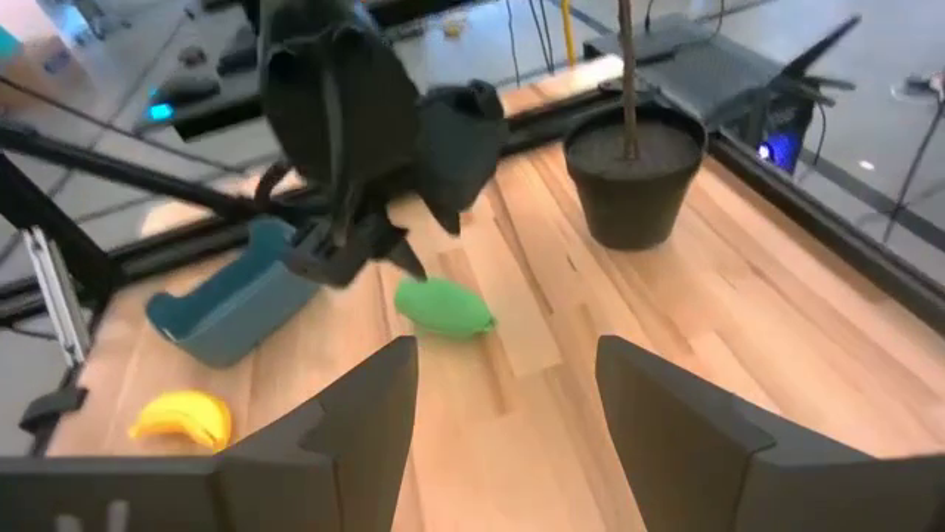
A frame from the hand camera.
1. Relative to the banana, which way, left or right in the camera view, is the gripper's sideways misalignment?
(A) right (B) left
A
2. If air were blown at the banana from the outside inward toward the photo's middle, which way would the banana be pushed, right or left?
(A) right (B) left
A
